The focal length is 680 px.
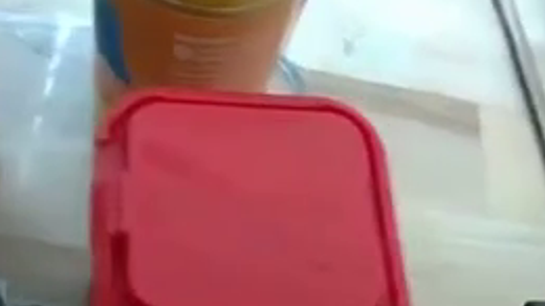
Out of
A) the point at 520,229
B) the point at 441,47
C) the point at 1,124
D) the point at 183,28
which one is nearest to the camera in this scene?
the point at 183,28

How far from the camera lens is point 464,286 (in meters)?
0.202

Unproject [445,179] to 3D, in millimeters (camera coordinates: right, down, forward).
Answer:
(55, 9, 220)

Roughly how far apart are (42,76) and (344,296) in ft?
0.452

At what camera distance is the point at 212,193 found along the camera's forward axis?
10.0 centimetres

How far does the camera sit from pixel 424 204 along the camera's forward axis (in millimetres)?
213

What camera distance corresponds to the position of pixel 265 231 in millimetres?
99

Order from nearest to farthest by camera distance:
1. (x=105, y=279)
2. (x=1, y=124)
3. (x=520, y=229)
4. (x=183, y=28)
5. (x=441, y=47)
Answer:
(x=105, y=279) < (x=183, y=28) < (x=1, y=124) < (x=520, y=229) < (x=441, y=47)

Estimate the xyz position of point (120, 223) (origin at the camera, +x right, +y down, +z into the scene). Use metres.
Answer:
(-0.021, 0.010, 0.094)

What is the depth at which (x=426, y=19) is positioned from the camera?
253mm

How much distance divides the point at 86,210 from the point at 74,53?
2.08 inches

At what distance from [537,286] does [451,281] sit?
29 mm

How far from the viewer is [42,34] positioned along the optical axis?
209mm

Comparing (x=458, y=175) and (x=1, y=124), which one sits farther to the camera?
(x=458, y=175)

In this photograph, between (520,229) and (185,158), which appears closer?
(185,158)

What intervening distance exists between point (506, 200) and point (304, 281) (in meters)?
0.144

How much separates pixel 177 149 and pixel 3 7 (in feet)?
0.447

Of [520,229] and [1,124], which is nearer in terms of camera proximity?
[1,124]

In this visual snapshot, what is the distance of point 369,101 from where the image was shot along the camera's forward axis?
0.228m

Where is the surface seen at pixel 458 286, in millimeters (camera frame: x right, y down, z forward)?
(55, 40, 201)

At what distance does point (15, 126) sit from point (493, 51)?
16.7 centimetres

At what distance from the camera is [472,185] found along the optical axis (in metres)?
0.222

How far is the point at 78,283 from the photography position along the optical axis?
17.3 cm
